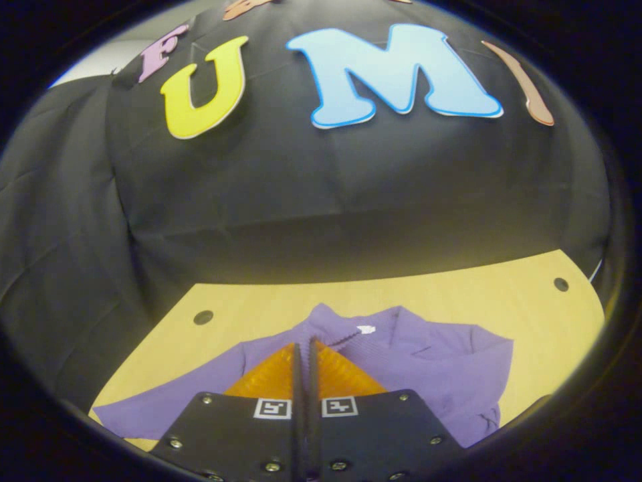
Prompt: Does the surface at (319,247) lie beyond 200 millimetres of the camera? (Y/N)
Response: Y

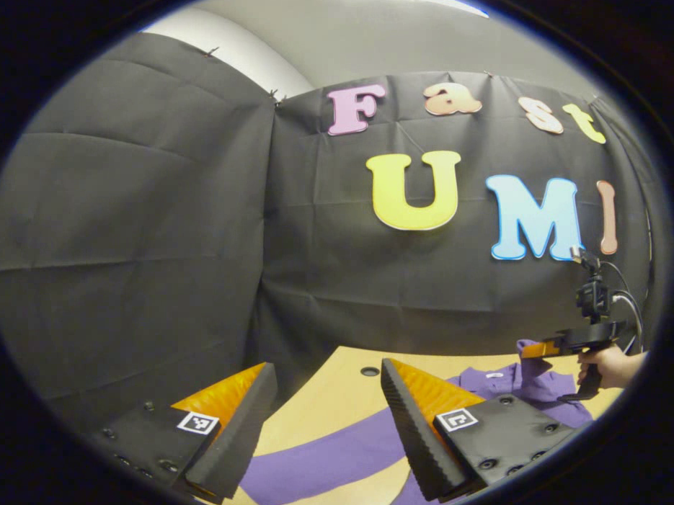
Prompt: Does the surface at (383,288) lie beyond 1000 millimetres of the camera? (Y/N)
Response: N

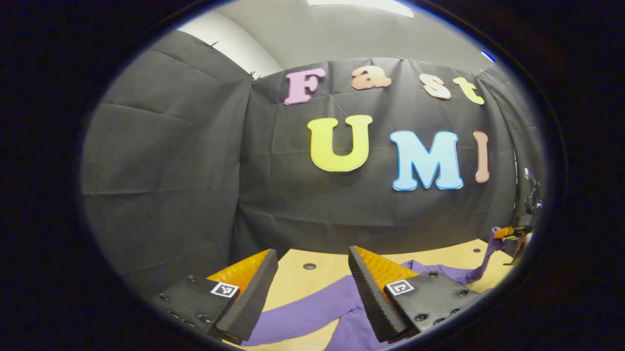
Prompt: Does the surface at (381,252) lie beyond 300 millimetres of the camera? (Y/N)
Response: Y

